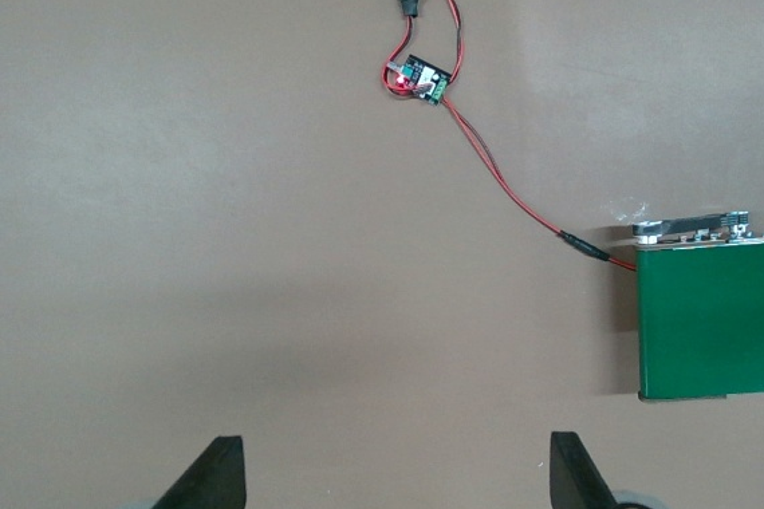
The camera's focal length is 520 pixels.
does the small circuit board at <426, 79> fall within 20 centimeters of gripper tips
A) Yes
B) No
B

